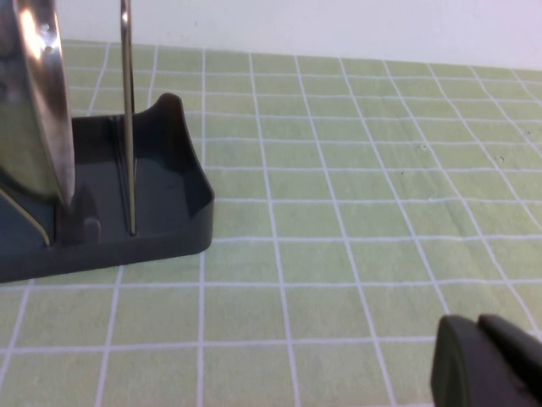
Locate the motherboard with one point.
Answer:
Not visible
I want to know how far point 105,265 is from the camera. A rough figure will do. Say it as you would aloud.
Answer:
Thirty-eight centimetres
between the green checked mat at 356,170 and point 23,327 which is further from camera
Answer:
The green checked mat at 356,170
